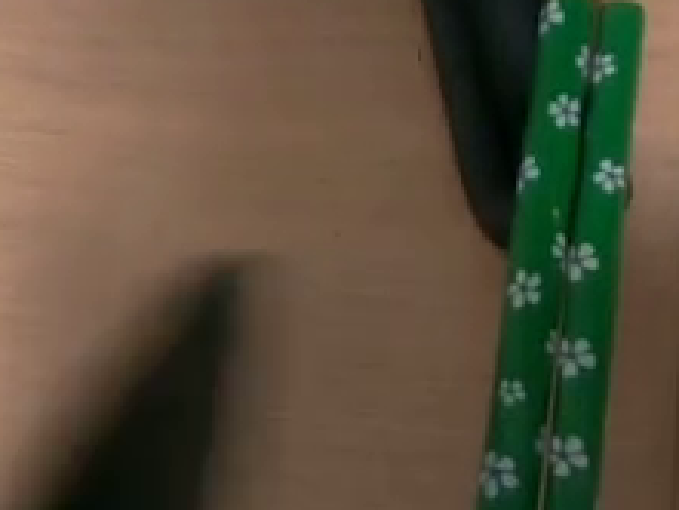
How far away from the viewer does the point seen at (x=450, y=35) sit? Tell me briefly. 13.5 cm.
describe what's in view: Two long green strips or sticks with a white flower pattern lie side by side on the right, over a light brown wood-look surface. A dark object with a rounded end sits partly under them at the top. A blurry dark tapered shape comes in from the lower left, probably part of the gripper.
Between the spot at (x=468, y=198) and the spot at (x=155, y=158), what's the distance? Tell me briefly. Around 4.3 cm.
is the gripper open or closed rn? Can't tell for sure, only one blurry dark tip that could be a finger is clearly visible at the lower left.
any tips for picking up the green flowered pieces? They're long, narrow and right next to each other, so grip gently across both sides if you want the pair together.
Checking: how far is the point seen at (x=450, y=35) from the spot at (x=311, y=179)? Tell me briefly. roughly 2.7 cm
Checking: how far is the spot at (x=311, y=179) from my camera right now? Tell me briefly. About 13.9 cm.
